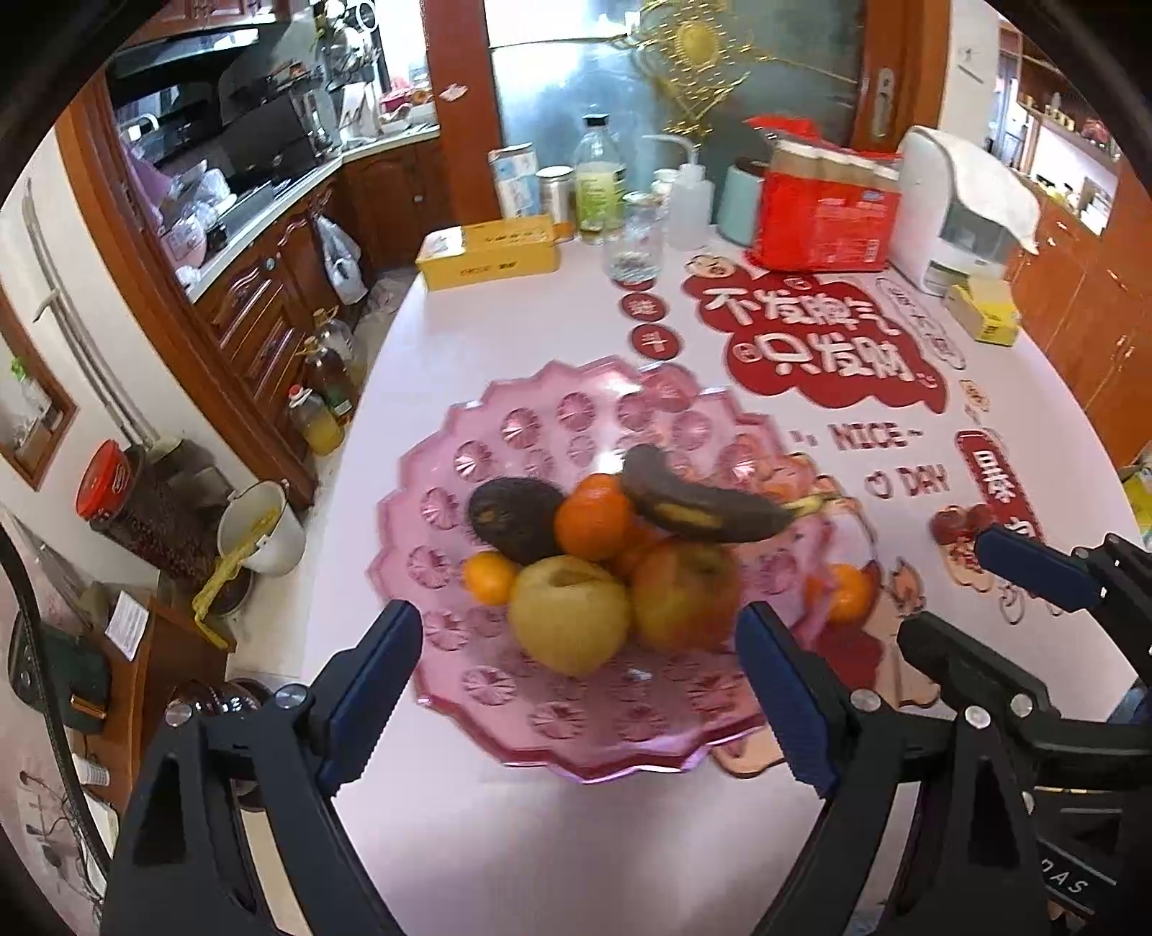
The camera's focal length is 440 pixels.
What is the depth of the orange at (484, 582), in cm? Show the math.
Actual span ≈ 3.2 cm
Edge pixels: (478, 600), (497, 551)
Apparent span = √((497 - 478)² + (600 - 551)²) = 53 px
Depth = focal length · actual span / apparent span = 440 · 3.2 / 53 = 26.6 cm
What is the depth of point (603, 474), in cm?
30.6
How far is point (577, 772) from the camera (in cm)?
17.1
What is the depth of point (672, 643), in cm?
21.9
